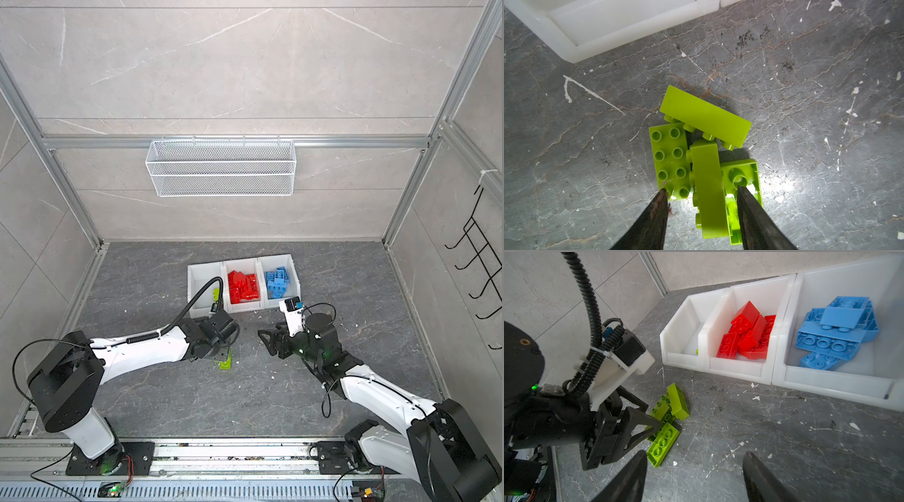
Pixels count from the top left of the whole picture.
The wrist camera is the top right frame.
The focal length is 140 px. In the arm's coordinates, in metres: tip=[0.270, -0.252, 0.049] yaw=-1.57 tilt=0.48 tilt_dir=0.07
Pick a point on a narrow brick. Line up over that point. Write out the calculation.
Narrow brick: at (707, 169)
Going straight down, the gripper lands at: (703, 194)
Offset right in the picture ≈ 0.003 m
Offset up in the picture ≈ 0.017 m
Picture right, in the arm's axes = (cos(yaw), sin(yaw)) = (cos(-1.57), sin(-1.57)) = (0.001, -1.000)
Picture up, in the arm's axes = (-sin(yaw), cos(yaw)) = (1.000, 0.001)
Move = offset right × picture right + offset up × picture up = 0.003 × (0.001, -1.000) + 0.017 × (1.000, 0.001) = (0.017, -0.003) m
Target = tip + move = (0.270, -0.252) + (0.017, -0.003) = (0.287, -0.255) m
Length of the move = √(0.017² + (-0.003)²) = 0.017 m
Lined up before moving (within 0.02 m)? 0.017 < 0.02, so yes
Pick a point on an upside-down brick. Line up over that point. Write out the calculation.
Upside-down brick: at (744, 173)
Going straight down, the gripper lands at: (703, 194)
Offset right in the picture ≈ 0.035 m
Offset up in the picture ≈ 0.007 m
Picture right, in the arm's axes = (cos(yaw), sin(yaw)) = (cos(-1.57), sin(-1.57)) = (0.001, -1.000)
Picture up, in the arm's axes = (-sin(yaw), cos(yaw)) = (1.000, 0.001)
Move = offset right × picture right + offset up × picture up = 0.035 × (0.001, -1.000) + 0.007 × (1.000, 0.001) = (0.007, -0.035) m
Target = tip + move = (0.270, -0.252) + (0.007, -0.035) = (0.277, -0.287) m
Length of the move = √(0.007² + (-0.035)²) = 0.036 m
Lined up before moving (within 0.02 m)? 0.036 ≥ 0.02, so no
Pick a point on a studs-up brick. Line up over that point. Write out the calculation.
Studs-up brick: at (670, 159)
Going straight down, the gripper lands at: (703, 194)
Offset right in the picture ≈ -0.028 m
Offset up in the picture ≈ 0.018 m
Picture right, in the arm's axes = (cos(yaw), sin(yaw)) = (cos(-1.57), sin(-1.57)) = (0.001, -1.000)
Picture up, in the arm's axes = (-sin(yaw), cos(yaw)) = (1.000, 0.001)
Move = offset right × picture right + offset up × picture up = -0.028 × (0.001, -1.000) + 0.018 × (1.000, 0.001) = (0.018, 0.028) m
Target = tip + move = (0.270, -0.252) + (0.018, 0.028) = (0.288, -0.224) m
Length of the move = √(0.018² + 0.028²) = 0.033 m
Lined up before moving (within 0.02 m)? 0.033 ≥ 0.02, so no
